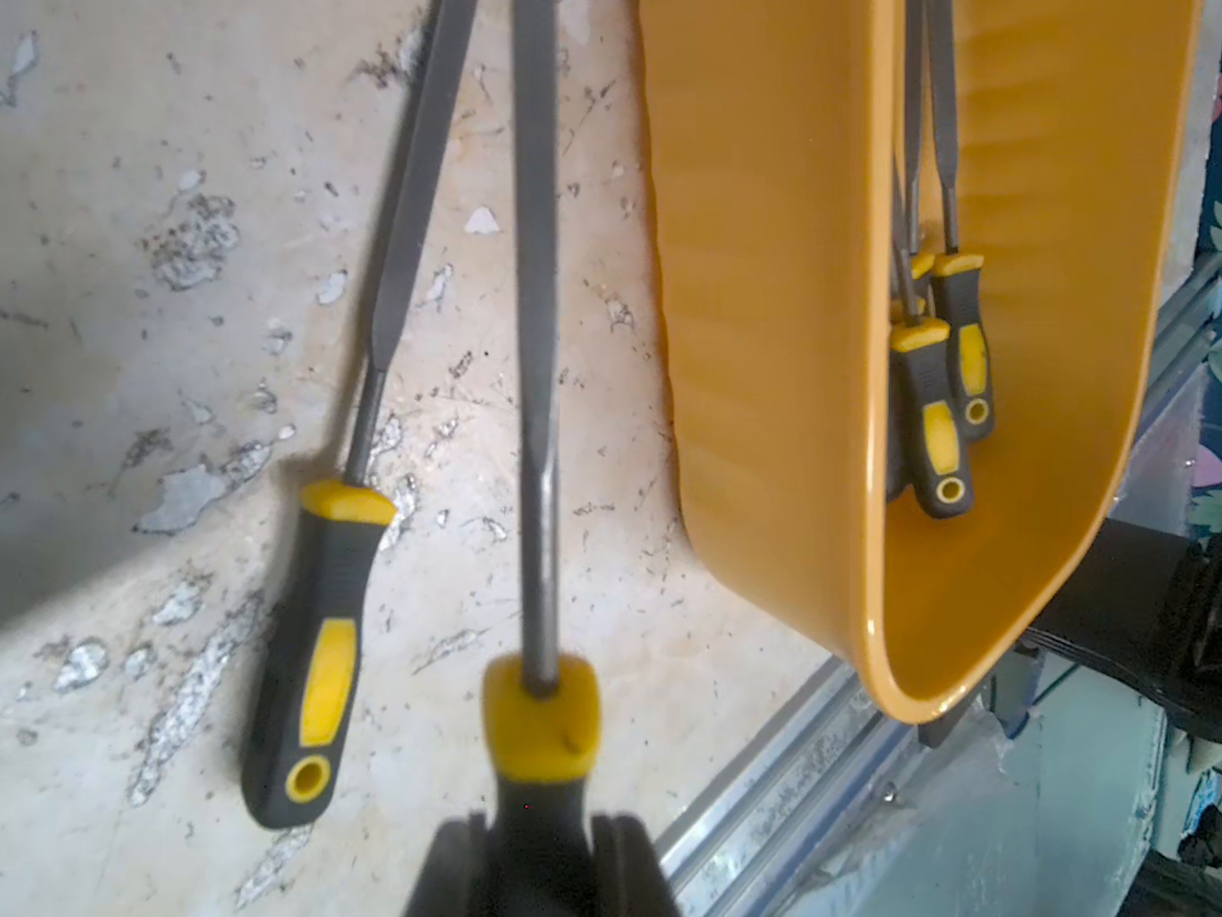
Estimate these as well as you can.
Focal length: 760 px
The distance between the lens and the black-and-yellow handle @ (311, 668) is 14 cm.
